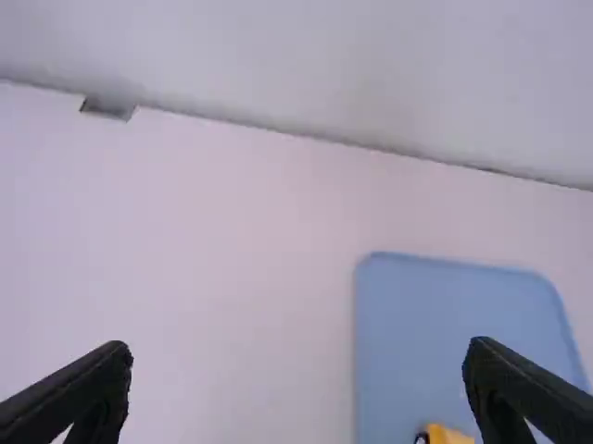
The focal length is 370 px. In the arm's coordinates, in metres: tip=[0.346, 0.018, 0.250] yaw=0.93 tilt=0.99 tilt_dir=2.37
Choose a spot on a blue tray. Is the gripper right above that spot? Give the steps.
Blue tray: pixel (426, 318)
Where the gripper would land: (245, 416)
Offset right in the image ≈ 0.203 m
Offset up in the image ≈ 0.102 m
Image right, in the arm's axes = (cos(yaw), sin(yaw)) = (cos(0.93), sin(0.93)) = (0.598, 0.802)
Image up, in the arm's axes = (-sin(yaw), cos(yaw)) = (-0.802, 0.598)
Move = offset right × image right + offset up × image up = 0.203 × (0.598, 0.802) + 0.102 × (-0.802, 0.598) = (0.040, 0.224) m
Goal = tip + move = (0.346, 0.018) + (0.040, 0.224) = (0.386, 0.242) m
Distance to move = √(0.040² + 0.224²) = 0.228 m
Lined up (within 0.02 m)? 0.228 ≥ 0.02, so no
